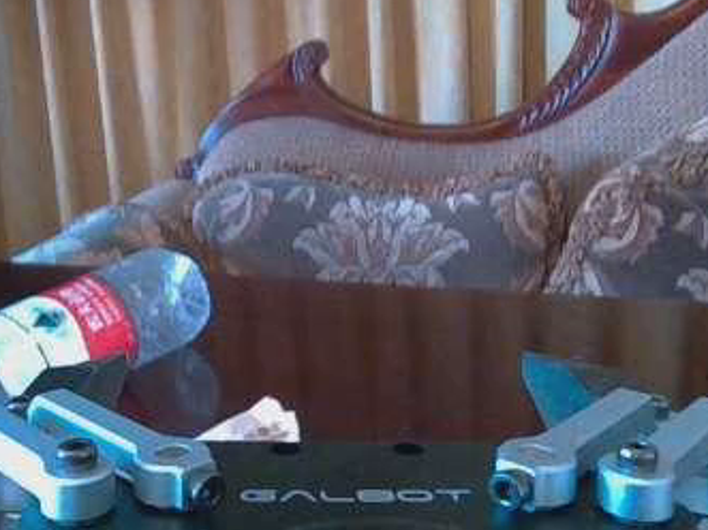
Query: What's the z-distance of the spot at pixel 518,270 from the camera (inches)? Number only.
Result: 59.5
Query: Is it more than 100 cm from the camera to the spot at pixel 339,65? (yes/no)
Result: Yes
